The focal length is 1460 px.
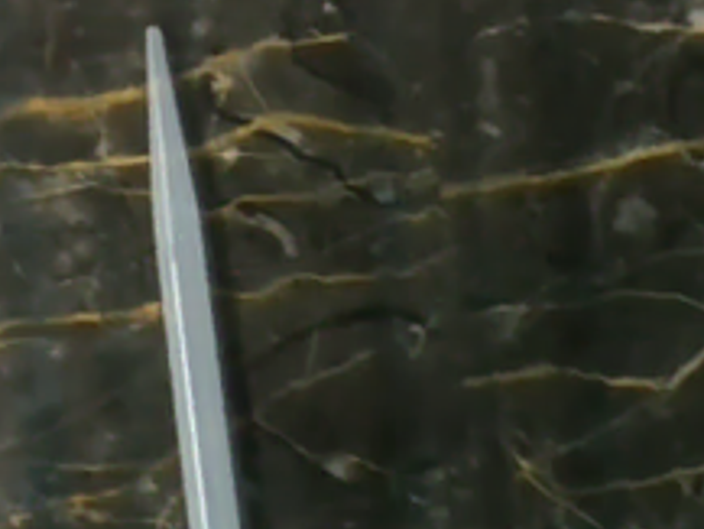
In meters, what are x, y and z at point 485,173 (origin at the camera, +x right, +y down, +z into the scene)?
(0.028, -0.019, 0.313)

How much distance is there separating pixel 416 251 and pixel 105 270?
6.8cm

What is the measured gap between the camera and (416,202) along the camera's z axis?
31.4cm

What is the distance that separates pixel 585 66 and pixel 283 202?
70 mm

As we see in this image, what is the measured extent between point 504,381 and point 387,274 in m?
0.03

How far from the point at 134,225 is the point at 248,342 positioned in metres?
0.04

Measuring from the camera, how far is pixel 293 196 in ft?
1.03

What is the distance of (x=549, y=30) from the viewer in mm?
313

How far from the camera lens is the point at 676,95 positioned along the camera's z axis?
0.31 m

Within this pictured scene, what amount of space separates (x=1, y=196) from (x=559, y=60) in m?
0.12

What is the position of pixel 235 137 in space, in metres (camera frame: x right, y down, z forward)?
(-0.025, -0.027, 0.315)

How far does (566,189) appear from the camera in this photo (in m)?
0.31

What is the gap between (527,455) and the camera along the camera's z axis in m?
0.31

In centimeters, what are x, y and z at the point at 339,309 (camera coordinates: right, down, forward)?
(-0.3, 1.0, 31.5)

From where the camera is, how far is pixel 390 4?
1.030 ft

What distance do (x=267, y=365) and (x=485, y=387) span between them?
0.05m

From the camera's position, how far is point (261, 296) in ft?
1.03

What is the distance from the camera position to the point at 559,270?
1.027 ft
